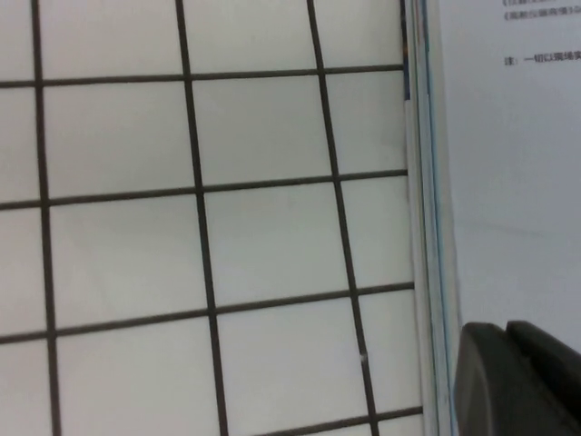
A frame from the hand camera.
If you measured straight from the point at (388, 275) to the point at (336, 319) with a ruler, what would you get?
1.1 inches
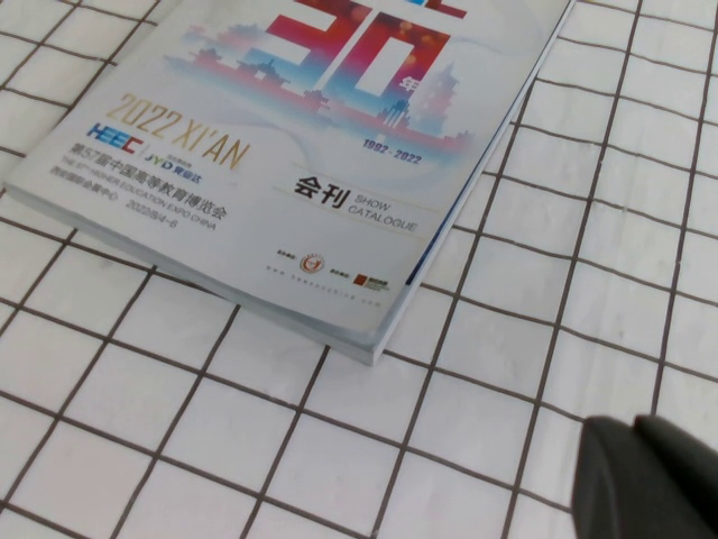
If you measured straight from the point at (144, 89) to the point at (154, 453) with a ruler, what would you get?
8.5 inches
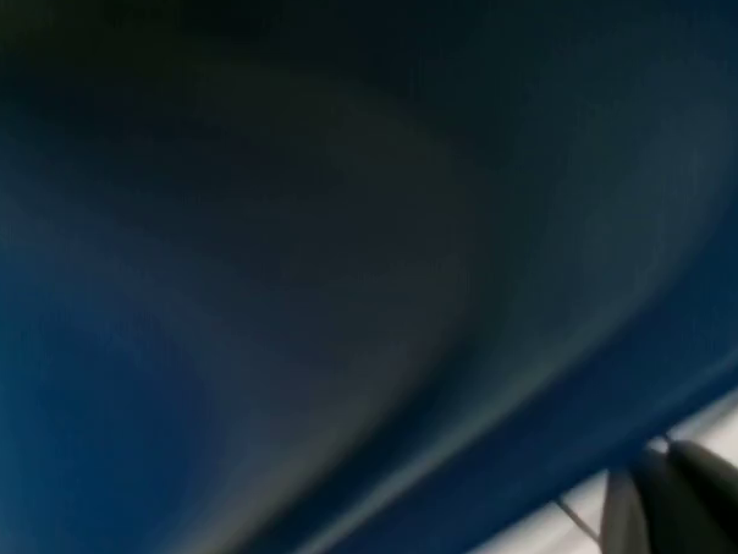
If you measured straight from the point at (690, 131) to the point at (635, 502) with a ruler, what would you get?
5.3 inches
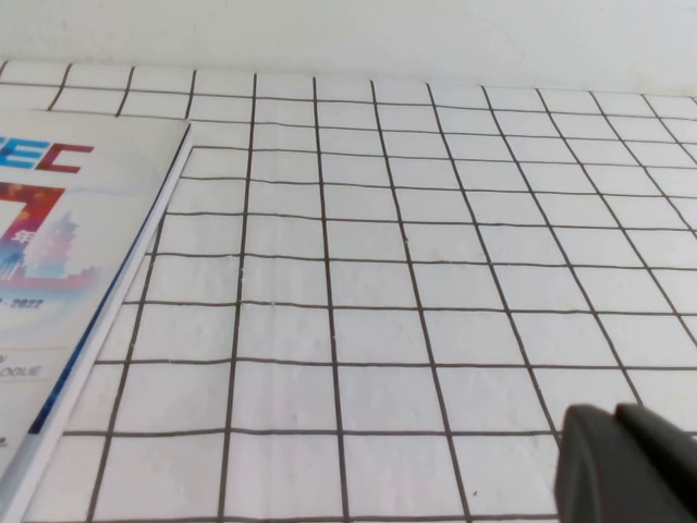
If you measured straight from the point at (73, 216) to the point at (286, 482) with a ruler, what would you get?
8.3 inches
